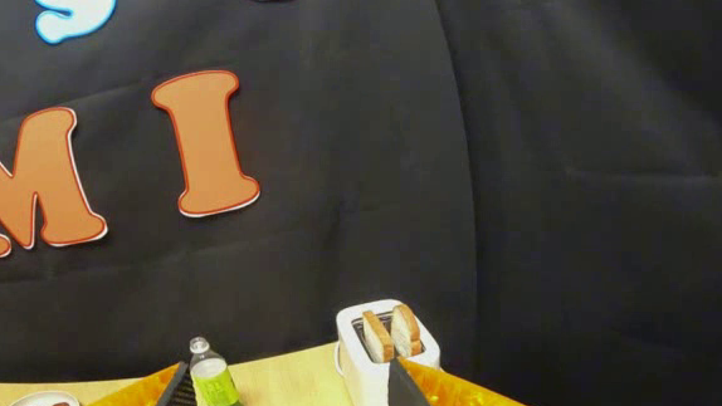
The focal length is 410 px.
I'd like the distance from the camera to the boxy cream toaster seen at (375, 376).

Its depth is about 502 millimetres.

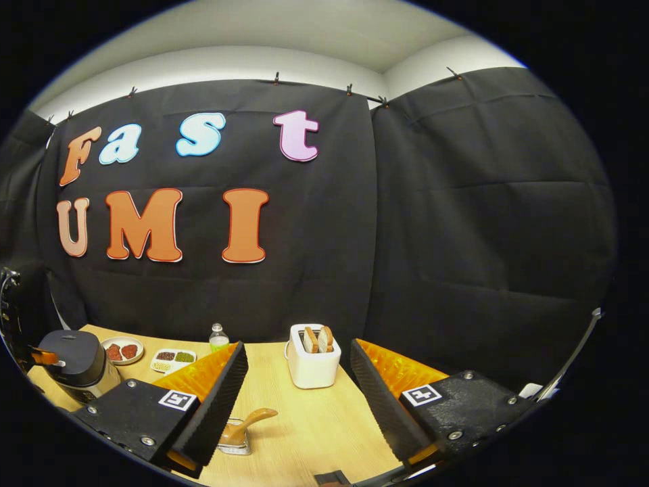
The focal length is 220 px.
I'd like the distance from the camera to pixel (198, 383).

Its depth is about 76 millimetres.

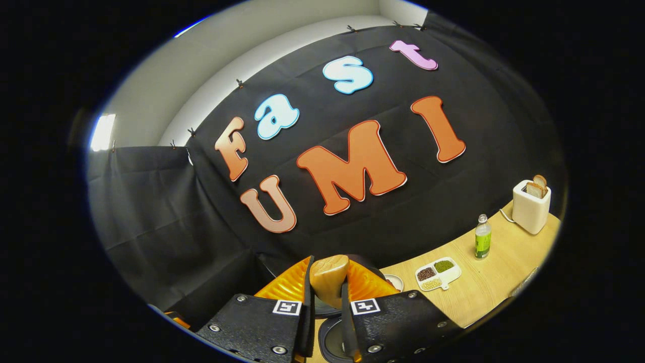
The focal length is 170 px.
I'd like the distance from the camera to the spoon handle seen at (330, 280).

Its depth is about 84 millimetres.

